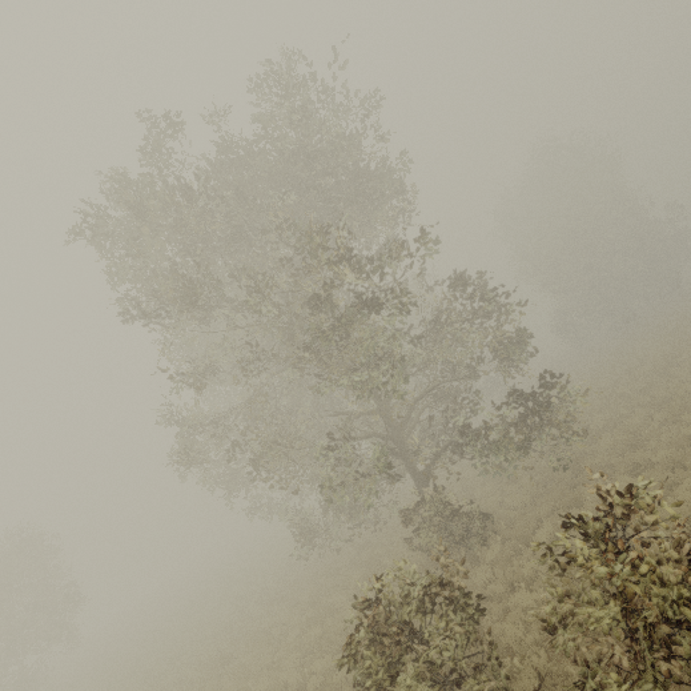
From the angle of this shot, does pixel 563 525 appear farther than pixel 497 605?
No

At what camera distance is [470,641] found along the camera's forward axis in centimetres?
695

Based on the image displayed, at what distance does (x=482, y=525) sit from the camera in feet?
40.9

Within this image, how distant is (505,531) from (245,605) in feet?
55.9

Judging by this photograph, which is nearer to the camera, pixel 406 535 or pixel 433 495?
pixel 433 495

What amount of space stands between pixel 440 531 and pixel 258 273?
9733 millimetres

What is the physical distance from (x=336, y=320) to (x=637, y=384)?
1618 cm

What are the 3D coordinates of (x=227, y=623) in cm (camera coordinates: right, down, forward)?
(-577, 1354, 2023)

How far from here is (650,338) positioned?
28310mm

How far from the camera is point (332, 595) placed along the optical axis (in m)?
15.5

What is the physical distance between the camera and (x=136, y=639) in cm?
3017

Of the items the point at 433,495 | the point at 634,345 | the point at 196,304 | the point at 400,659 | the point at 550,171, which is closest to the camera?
the point at 400,659

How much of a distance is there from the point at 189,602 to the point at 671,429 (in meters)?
32.8

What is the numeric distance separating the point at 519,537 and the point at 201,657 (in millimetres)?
14846

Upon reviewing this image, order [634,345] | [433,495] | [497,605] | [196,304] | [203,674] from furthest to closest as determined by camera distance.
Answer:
1. [634,345]
2. [203,674]
3. [433,495]
4. [196,304]
5. [497,605]

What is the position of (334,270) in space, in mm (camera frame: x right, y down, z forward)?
(-259, -1755, 10149)

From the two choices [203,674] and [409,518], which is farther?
[203,674]

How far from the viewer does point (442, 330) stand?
15047 mm

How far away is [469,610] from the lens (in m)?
7.13
